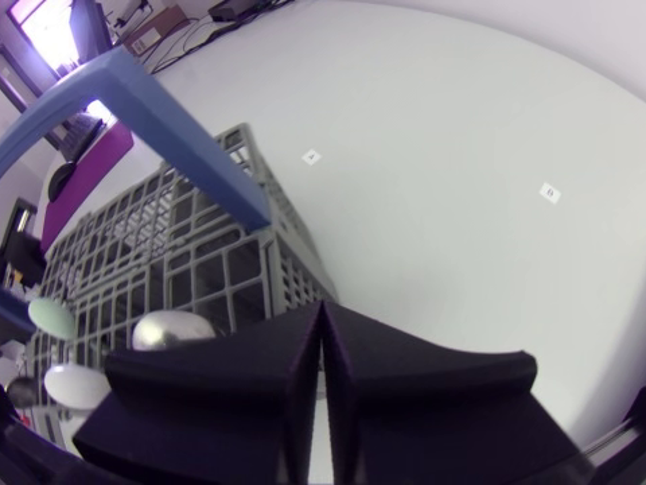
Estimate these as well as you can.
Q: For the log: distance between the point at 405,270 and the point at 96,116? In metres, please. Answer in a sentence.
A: The estimated distance from the point at 96,116 to the point at 405,270 is 0.990 m.
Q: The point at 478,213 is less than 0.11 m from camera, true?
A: No
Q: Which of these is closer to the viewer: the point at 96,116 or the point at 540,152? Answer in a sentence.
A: From the camera's viewpoint, the closer of the point at 96,116 and the point at 540,152 is the point at 540,152.
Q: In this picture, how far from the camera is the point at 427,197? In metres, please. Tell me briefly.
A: The depth at the point at 427,197 is 0.242 m.
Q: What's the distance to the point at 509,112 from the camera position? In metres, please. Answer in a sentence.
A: From the lens, the point at 509,112 is about 0.255 m away.
